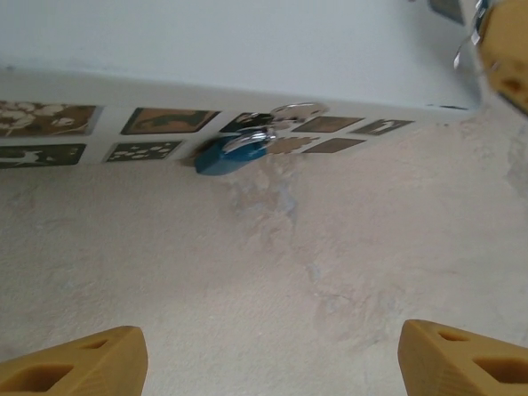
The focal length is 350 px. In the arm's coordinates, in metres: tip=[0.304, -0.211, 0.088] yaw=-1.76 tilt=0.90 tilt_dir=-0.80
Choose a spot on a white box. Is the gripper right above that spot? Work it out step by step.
White box: at (253, 53)
Going straight down, the gripper lands at: (171, 320)
Gap right in the image ≈ -0.015 m, after correcting for the viewing angle (in raw pixels, the point is right of the landing spot)
Gap up in the image ≈ 0.073 m
Image right, in the arm's axes = (cos(yaw), sin(yaw)) = (cos(-1.76), sin(-1.76)) = (-0.188, -0.982)
Image up, in the arm's axes = (-sin(yaw), cos(yaw)) = (0.982, -0.188)
Move = gap right × image right + gap up × image up = -0.015 × (-0.188, -0.982) + 0.073 × (0.982, -0.188) = (0.075, 0.001) m
New position = tip + move = (0.304, -0.211) + (0.075, 0.001) = (0.379, -0.210) m
Length of the move = √(0.075² + 0.001²) = 0.075 m
Lined up (within 0.02 m)? 0.075 ≥ 0.02, so no
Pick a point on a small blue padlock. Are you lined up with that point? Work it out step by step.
Small blue padlock: at (223, 156)
Going straight down, the gripper lands at: (171, 320)
Gap right in the image ≈ 0.006 m
Gap up in the image ≈ 0.068 m
Image right, in the arm's axes = (cos(yaw), sin(yaw)) = (cos(-1.76), sin(-1.76)) = (-0.188, -0.982)
Image up, in the arm's axes = (-sin(yaw), cos(yaw)) = (0.982, -0.188)
Move = gap right × image right + gap up × image up = 0.006 × (-0.188, -0.982) + 0.068 × (0.982, -0.188) = (0.066, -0.019) m
New position = tip + move = (0.304, -0.211) + (0.066, -0.019) = (0.370, -0.230) m
Length of the move = √(0.066² + (-0.019)²) = 0.069 m
Lined up (within 0.02 m)? 0.069 ≥ 0.02, so no
